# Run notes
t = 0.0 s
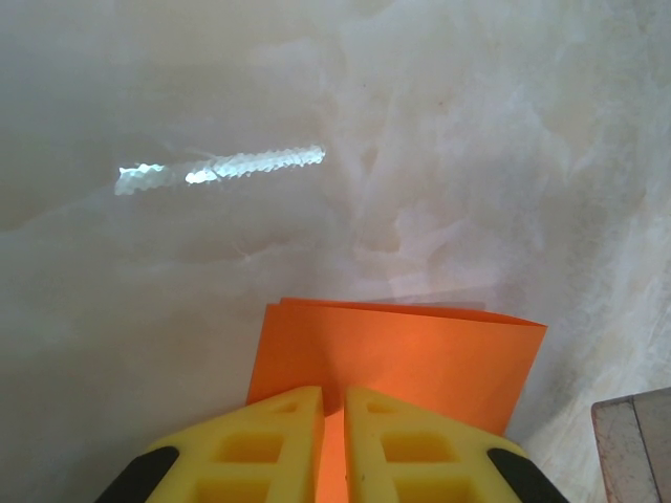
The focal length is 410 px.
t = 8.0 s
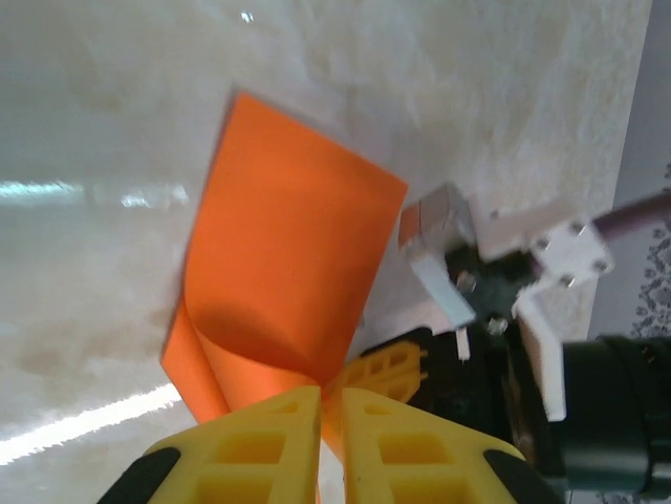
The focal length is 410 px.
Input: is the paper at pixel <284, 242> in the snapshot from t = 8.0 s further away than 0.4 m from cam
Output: No
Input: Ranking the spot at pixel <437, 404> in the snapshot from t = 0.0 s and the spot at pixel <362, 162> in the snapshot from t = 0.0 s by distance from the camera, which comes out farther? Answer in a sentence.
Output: As for the spot at pixel <437, 404> in the snapshot from t = 0.0 s and the spot at pixel <362, 162> in the snapshot from t = 0.0 s, the farther away is the spot at pixel <437, 404> in the snapshot from t = 0.0 s.
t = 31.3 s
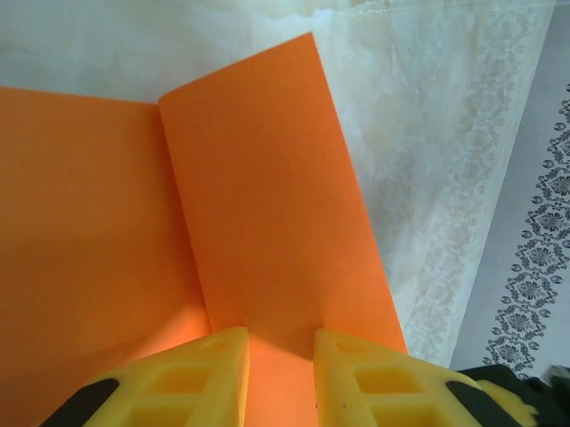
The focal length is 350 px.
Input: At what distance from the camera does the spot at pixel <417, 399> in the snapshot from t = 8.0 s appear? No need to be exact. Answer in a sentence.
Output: Relative to the camera, the spot at pixel <417, 399> in the snapshot from t = 8.0 s sits at a depth of 0.15 m.
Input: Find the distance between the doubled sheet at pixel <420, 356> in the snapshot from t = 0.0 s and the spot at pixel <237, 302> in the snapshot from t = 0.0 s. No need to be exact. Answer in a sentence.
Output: Taking depth into account, the doubled sheet at pixel <420, 356> in the snapshot from t = 0.0 s and the spot at pixel <237, 302> in the snapshot from t = 0.0 s are 0.06 m apart.
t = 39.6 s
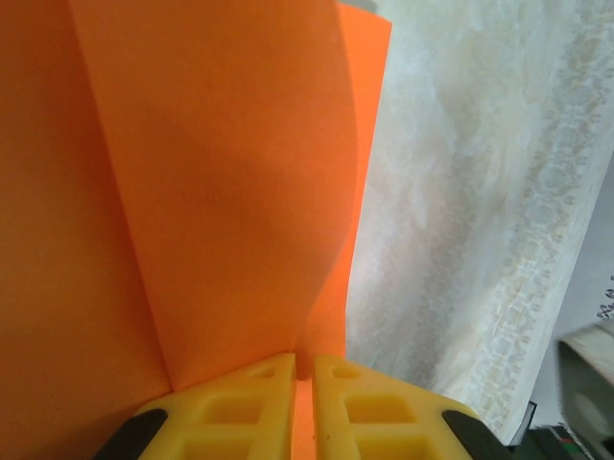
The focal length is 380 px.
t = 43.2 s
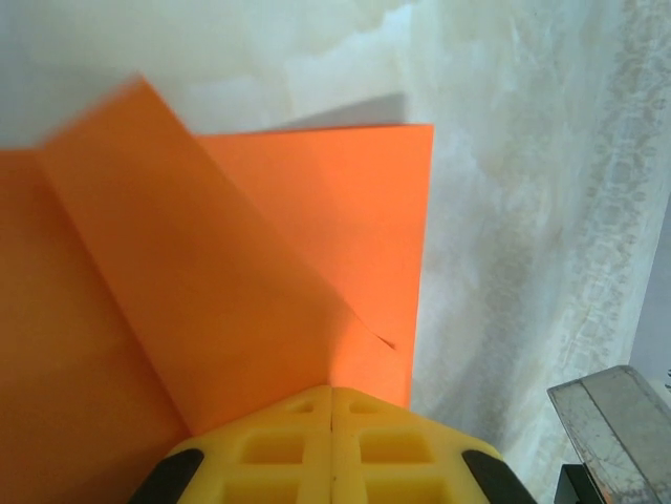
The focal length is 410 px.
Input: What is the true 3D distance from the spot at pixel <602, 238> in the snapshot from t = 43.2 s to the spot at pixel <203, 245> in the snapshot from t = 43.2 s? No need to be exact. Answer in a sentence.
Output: The distance separating the spot at pixel <602, 238> in the snapshot from t = 43.2 s and the spot at pixel <203, 245> in the snapshot from t = 43.2 s is roughly 0.28 m.
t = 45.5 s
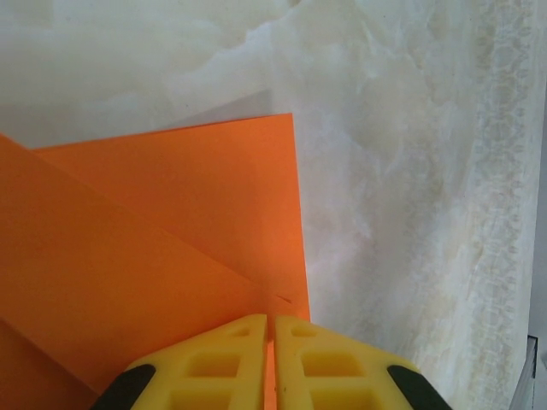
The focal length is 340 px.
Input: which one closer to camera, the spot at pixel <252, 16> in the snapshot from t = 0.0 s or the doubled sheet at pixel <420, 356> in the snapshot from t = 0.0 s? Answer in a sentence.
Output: Depth-wise, of the spot at pixel <252, 16> in the snapshot from t = 0.0 s and the doubled sheet at pixel <420, 356> in the snapshot from t = 0.0 s, the nearer is the spot at pixel <252, 16> in the snapshot from t = 0.0 s.
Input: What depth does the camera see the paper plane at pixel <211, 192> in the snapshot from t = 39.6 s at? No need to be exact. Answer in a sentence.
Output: The estimated depth of the paper plane at pixel <211, 192> in the snapshot from t = 39.6 s from the camera is 0.06 m.
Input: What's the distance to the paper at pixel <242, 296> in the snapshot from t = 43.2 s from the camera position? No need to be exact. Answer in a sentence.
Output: Seen from the camera, the paper at pixel <242, 296> in the snapshot from t = 43.2 s lies at a depth of 0.07 m.
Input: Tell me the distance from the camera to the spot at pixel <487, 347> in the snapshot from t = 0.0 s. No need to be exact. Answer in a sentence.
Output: From the lens, the spot at pixel <487, 347> in the snapshot from t = 0.0 s is about 0.13 m away.
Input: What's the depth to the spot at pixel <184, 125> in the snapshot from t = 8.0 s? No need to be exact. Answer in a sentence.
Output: The distance from the camera to the spot at pixel <184, 125> in the snapshot from t = 8.0 s is 0.13 m.
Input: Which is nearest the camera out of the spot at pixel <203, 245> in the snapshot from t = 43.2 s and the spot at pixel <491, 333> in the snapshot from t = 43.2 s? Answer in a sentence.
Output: From the camera's viewpoint, the closer of the spot at pixel <203, 245> in the snapshot from t = 43.2 s and the spot at pixel <491, 333> in the snapshot from t = 43.2 s is the spot at pixel <203, 245> in the snapshot from t = 43.2 s.
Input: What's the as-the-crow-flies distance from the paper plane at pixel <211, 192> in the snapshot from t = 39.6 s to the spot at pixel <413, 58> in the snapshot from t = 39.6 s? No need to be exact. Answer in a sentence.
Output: The 3D distance between the paper plane at pixel <211, 192> in the snapshot from t = 39.6 s and the spot at pixel <413, 58> in the snapshot from t = 39.6 s comes to 0.07 m.
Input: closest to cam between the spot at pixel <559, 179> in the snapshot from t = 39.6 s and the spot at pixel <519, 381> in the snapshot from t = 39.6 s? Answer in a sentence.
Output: Weighing the spot at pixel <559, 179> in the snapshot from t = 39.6 s against the spot at pixel <519, 381> in the snapshot from t = 39.6 s for camera distance, the nearer is the spot at pixel <559, 179> in the snapshot from t = 39.6 s.
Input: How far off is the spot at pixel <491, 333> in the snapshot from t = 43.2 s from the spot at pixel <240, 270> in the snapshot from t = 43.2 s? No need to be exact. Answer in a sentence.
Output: The 3D distance between the spot at pixel <240, 270> in the snapshot from t = 43.2 s and the spot at pixel <491, 333> in the snapshot from t = 43.2 s comes to 0.12 m.
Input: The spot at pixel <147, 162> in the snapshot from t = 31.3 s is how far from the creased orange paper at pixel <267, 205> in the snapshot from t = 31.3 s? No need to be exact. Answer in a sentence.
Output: The real-world distance between the creased orange paper at pixel <267, 205> in the snapshot from t = 31.3 s and the spot at pixel <147, 162> in the snapshot from t = 31.3 s is approximately 0.03 m.
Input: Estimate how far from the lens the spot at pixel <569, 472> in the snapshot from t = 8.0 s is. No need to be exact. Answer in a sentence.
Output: Measured from the camera, the spot at pixel <569, 472> in the snapshot from t = 8.0 s is 0.13 m away.
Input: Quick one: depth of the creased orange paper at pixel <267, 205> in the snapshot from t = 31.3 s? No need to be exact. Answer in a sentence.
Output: The distance between the camera and the creased orange paper at pixel <267, 205> in the snapshot from t = 31.3 s comes out to 0.08 m.
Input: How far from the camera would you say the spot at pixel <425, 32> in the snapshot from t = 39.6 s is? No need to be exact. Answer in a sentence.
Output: In camera coordinates, the spot at pixel <425, 32> in the snapshot from t = 39.6 s has a depth of 0.10 m.
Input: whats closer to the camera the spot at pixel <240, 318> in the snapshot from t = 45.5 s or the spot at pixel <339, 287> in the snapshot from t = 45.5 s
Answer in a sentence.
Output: From the camera's viewpoint, the closer of the spot at pixel <240, 318> in the snapshot from t = 45.5 s and the spot at pixel <339, 287> in the snapshot from t = 45.5 s is the spot at pixel <240, 318> in the snapshot from t = 45.5 s.
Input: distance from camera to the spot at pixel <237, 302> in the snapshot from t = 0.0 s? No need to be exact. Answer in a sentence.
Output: In camera coordinates, the spot at pixel <237, 302> in the snapshot from t = 0.0 s has a depth of 0.08 m.
